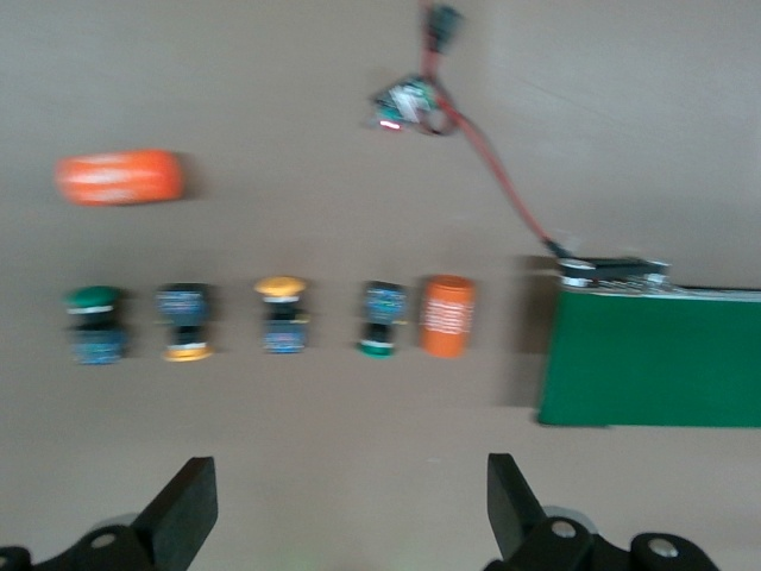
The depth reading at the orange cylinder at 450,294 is 465 millimetres.
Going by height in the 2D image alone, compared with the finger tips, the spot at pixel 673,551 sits lower.
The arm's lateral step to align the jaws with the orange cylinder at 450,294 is 76 millimetres to the right.
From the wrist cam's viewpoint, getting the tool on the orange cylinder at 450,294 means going up.
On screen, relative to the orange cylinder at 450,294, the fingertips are lower.
